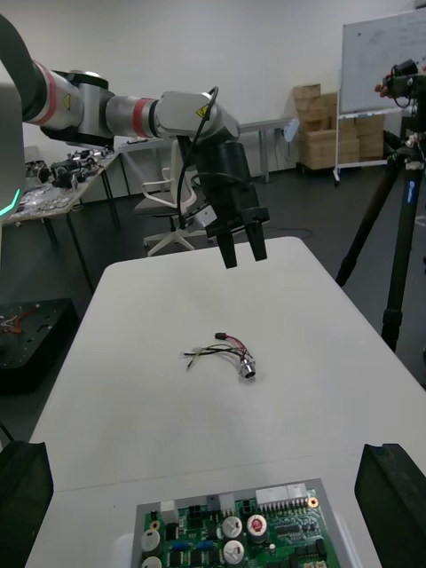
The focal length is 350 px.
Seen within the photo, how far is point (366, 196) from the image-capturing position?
12.709 feet

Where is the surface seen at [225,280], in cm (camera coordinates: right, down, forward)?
(5.5, -1.3, 108.9)

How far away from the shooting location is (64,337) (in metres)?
2.144

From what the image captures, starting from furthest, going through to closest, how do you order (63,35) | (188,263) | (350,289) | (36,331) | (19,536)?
(63,35)
(350,289)
(36,331)
(188,263)
(19,536)

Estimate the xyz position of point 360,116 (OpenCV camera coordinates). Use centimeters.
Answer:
(185.4, -204.5, 419.8)

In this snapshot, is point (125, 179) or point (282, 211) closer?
point (282, 211)

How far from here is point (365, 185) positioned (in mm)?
4189

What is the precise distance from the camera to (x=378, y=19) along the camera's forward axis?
146.34 inches

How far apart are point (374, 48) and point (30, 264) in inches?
171.11

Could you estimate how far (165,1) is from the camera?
13.411 ft

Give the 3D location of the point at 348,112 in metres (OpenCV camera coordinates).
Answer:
(1.688, -2.080, 4.162)

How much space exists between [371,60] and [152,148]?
2821mm

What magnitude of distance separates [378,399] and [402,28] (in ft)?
15.255

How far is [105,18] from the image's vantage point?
412.4 centimetres

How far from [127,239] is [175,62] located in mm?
2476

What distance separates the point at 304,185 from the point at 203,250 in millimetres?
3658

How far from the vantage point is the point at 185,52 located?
4344 millimetres

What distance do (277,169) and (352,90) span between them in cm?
139.0

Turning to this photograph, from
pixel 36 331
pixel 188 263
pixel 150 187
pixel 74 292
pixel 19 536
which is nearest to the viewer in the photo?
pixel 19 536

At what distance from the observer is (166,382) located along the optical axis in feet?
2.409

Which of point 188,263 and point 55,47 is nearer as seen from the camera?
point 188,263

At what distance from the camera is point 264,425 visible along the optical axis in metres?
0.608

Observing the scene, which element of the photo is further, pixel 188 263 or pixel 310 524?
pixel 188 263
